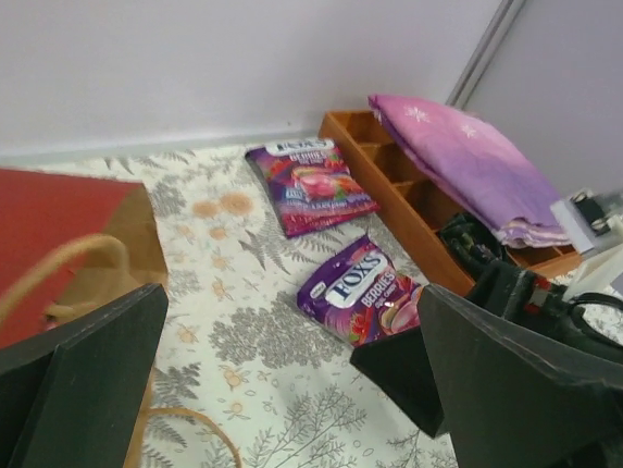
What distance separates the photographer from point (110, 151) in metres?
0.528

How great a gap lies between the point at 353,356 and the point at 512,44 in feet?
2.287

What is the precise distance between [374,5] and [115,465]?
2.086ft

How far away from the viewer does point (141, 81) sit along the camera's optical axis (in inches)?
20.12

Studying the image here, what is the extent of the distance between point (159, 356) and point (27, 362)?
310mm

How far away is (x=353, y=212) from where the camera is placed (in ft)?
1.766

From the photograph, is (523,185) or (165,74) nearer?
(165,74)

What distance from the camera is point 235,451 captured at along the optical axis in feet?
1.073

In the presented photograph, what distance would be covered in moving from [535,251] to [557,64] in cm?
34.3

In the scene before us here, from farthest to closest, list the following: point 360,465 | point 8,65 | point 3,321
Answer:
point 8,65
point 360,465
point 3,321

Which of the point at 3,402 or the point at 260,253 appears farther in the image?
the point at 260,253

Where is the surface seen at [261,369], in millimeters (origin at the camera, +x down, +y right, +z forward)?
(123, -46, 382)

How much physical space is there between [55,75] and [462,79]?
685 mm

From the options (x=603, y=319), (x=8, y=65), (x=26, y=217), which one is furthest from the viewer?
(x=603, y=319)

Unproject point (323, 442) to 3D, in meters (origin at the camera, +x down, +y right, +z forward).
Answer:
(0.175, 0.010, 0.352)

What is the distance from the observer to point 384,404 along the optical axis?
39.0 centimetres

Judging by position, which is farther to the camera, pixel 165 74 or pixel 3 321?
pixel 165 74

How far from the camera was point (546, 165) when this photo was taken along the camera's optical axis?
2.398ft

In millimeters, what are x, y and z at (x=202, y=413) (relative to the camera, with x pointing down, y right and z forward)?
(147, -89, 341)

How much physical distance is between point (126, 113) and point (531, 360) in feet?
1.831

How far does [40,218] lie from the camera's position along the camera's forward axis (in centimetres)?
24.2

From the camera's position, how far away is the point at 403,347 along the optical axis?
25.6 cm

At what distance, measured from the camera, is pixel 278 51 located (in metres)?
0.577
